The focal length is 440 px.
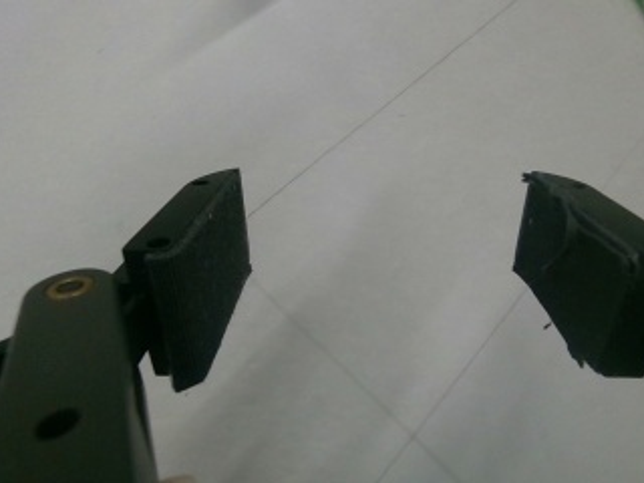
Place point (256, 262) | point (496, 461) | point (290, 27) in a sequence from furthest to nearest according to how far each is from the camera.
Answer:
1. point (290, 27)
2. point (256, 262)
3. point (496, 461)

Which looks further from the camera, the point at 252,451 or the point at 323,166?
the point at 323,166

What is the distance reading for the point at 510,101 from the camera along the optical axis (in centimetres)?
19.0

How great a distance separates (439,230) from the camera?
0.535ft

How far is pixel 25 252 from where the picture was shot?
15.8 cm

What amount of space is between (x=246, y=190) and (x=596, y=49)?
0.609ft

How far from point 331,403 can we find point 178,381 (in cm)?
6.4

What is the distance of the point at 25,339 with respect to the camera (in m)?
0.07

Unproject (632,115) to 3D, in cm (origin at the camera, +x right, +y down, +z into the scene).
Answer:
(14.3, -5.8, 19.0)

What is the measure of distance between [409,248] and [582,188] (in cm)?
7.3

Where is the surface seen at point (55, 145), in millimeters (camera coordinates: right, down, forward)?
(-104, -37, 178)

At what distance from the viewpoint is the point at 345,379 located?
0.465 feet

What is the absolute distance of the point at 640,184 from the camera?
0.17 m

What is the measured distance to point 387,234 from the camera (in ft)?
0.54

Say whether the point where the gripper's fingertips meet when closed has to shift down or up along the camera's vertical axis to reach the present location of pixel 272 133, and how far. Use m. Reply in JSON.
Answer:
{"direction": "up", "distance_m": 0.040}

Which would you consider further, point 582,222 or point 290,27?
point 290,27

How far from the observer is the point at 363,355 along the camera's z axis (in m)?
0.14

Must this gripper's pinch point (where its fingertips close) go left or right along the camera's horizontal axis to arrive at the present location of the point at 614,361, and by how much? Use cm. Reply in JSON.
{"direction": "right", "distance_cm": 4.3}

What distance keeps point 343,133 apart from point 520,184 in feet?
0.25

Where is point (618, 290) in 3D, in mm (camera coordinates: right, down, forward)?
(53, 9, 73)

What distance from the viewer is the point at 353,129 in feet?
0.60

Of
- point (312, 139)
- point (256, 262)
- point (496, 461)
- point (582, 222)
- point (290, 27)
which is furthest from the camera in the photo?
point (290, 27)

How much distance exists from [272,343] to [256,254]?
3.3cm

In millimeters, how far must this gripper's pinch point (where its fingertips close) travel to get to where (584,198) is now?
47

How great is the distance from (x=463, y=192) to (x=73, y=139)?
156mm

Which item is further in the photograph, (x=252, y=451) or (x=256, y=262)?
(x=256, y=262)

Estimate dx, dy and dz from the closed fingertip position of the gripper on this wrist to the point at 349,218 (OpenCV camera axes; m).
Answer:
(-0.002, -0.004, 0.060)
